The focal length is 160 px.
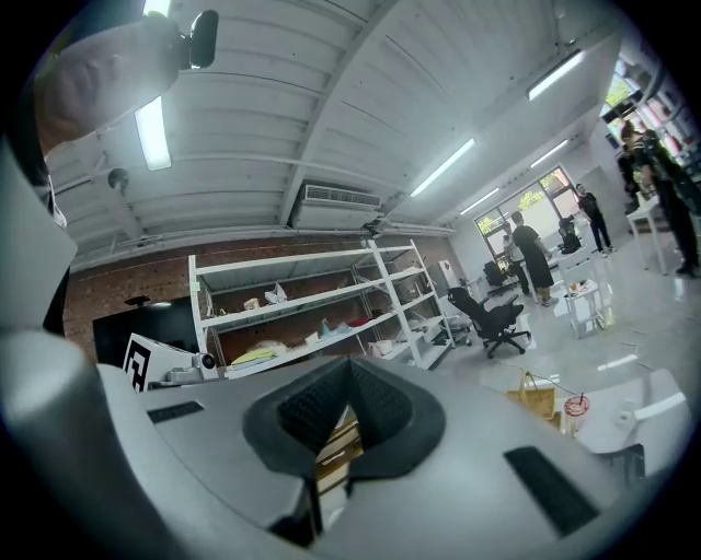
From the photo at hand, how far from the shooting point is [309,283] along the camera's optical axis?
7.116ft

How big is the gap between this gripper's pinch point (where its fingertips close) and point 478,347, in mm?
2782

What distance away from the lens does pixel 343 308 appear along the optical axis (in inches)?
87.50

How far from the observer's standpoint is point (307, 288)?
213.2 cm

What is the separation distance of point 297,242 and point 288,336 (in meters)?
1.35

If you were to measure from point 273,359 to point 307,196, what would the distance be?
5.898 ft

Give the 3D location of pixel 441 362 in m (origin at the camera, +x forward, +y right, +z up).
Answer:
(2.063, 1.314, -1.220)

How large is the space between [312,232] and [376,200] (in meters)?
1.11

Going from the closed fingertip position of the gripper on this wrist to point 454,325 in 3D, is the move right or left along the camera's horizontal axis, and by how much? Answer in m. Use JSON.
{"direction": "right", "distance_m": 1.678}

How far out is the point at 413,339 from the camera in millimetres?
1876

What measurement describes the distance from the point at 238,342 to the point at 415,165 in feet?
11.15

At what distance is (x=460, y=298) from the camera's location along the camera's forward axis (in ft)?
5.31

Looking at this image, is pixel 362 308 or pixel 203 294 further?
pixel 362 308

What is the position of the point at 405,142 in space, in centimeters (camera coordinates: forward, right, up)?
(176.8, 72.6, 179.9)

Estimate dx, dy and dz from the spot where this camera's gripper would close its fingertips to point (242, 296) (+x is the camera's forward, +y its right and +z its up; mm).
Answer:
(1569, -1220, -159)

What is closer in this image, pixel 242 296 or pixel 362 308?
pixel 242 296

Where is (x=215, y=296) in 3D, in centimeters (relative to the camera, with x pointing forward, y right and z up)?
(151.7, -149.3, -20.6)

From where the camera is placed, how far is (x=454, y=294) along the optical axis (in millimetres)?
1679

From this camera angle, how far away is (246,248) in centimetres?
197.7

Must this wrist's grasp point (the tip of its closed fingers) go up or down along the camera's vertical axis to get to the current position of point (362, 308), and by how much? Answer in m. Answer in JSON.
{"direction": "down", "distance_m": 0.391}

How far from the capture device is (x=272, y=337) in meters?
1.67

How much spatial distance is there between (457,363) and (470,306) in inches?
34.61

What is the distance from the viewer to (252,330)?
1.59m

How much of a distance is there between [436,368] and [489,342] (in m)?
0.85
